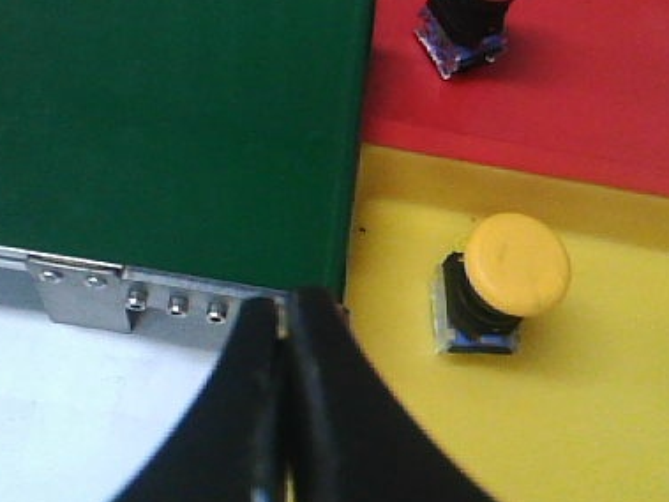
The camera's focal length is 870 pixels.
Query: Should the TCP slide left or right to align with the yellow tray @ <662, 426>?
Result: right
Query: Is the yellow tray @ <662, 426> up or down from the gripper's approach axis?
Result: down
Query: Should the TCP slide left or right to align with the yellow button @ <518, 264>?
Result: right
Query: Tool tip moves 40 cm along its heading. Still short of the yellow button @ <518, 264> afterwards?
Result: no
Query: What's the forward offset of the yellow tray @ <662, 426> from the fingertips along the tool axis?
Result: 19 cm
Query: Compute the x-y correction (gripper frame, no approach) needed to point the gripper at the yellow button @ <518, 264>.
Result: 8 cm right and 8 cm down
